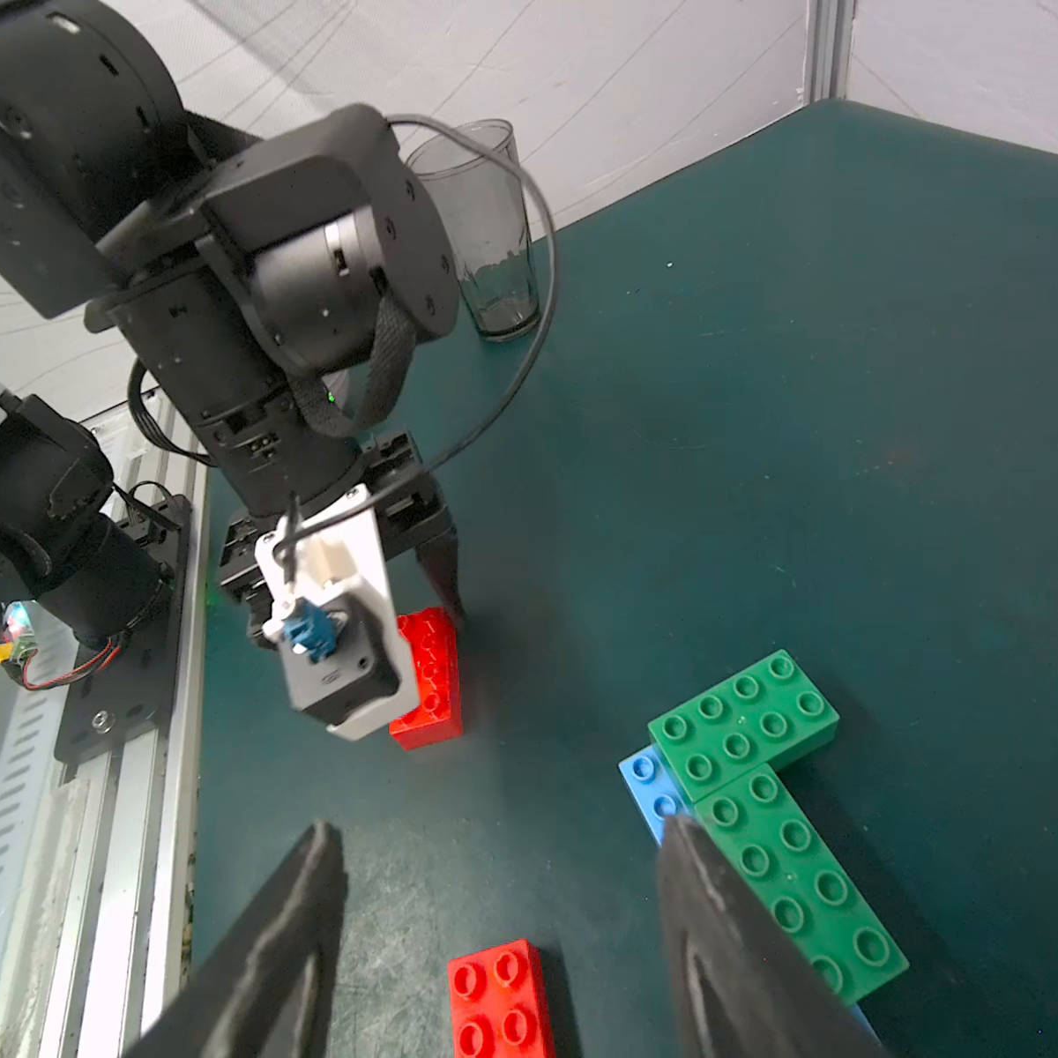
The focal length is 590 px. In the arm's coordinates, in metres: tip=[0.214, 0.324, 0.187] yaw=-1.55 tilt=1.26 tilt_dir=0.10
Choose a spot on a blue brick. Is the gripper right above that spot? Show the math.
Blue brick: pixel (644, 773)
Going straight down, the gripper lands at: (594, 1029)
Offset right in the image ≈ 0.034 m
Offset up in the image ≈ 0.076 m
Image right, in the arm's axes = (cos(yaw), sin(yaw)) = (cos(-1.55), sin(-1.55)) = (0.021, -1.000)
Image up, in the arm's axes = (-sin(yaw), cos(yaw)) = (1.000, 0.021)
Move = offset right × image right + offset up × image up = 0.034 × (0.021, -1.000) + 0.076 × (1.000, 0.021) = (0.077, -0.032) m
Target = tip + move = (0.214, 0.324) + (0.077, -0.032) = (0.291, 0.292) m
Distance to move = √(0.077² + (-0.032)²) = 0.083 m
Lined up (within 0.02 m)? 0.083 ≥ 0.02, so no
